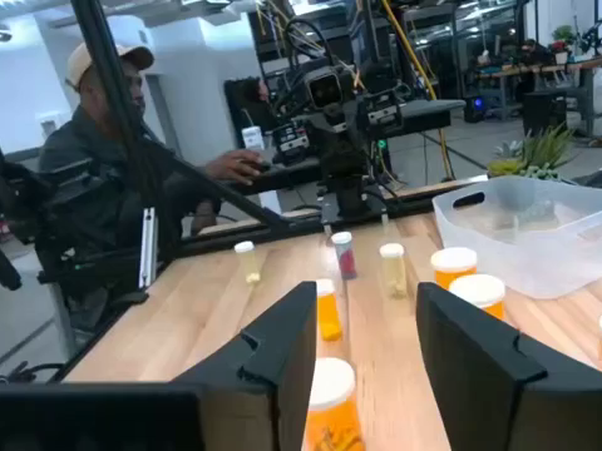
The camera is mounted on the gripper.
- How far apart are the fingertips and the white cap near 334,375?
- Looks like 7.2 in.
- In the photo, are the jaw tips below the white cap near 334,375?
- No.
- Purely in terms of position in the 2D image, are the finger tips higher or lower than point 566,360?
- In the 2D image, the finger tips appear higher than point 566,360.
